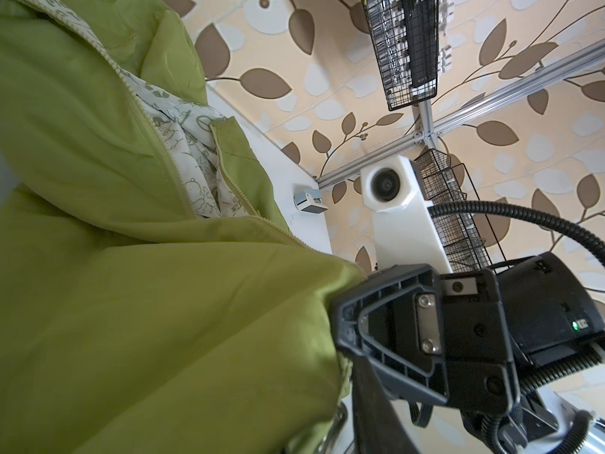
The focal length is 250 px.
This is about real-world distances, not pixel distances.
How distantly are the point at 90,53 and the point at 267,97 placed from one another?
1.239 feet

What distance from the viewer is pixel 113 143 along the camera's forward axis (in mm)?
280

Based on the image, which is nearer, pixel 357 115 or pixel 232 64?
pixel 232 64

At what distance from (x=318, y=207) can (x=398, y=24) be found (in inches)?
18.82

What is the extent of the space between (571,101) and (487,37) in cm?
33.5

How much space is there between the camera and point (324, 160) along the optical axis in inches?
34.51

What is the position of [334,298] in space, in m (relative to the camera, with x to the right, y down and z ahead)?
(0.016, 0.032, 0.121)

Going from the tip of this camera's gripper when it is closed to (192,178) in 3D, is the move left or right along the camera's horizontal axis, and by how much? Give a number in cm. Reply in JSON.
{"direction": "left", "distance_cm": 13.6}

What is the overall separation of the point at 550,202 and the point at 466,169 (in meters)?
0.22

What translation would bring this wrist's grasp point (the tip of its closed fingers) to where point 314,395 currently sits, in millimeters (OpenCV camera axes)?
(-3, 9, 3)

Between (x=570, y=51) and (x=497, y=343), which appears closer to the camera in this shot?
(x=497, y=343)

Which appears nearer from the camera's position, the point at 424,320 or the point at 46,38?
the point at 424,320

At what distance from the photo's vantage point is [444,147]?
782 mm

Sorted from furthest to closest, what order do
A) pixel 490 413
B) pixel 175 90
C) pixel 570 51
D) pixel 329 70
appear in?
1. pixel 570 51
2. pixel 329 70
3. pixel 175 90
4. pixel 490 413

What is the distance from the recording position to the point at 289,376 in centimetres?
10.0

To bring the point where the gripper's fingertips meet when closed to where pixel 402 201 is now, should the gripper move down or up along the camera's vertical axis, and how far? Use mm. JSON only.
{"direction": "up", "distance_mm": 70}

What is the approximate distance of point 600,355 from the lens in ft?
0.52

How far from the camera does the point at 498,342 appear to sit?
13.1cm

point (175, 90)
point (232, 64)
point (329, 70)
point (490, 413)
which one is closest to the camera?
point (490, 413)

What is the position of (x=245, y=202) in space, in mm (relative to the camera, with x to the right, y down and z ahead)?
(-76, -31, 354)

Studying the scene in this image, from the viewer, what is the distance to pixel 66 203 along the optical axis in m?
0.24

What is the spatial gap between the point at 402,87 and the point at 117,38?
0.44 meters

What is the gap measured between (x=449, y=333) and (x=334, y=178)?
83.9 centimetres

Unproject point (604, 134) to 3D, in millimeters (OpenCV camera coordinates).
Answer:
(785, -225, 585)

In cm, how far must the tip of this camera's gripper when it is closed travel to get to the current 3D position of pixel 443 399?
8.3

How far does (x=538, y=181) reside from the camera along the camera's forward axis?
0.64 meters

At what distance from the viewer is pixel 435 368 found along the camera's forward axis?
13.5 centimetres
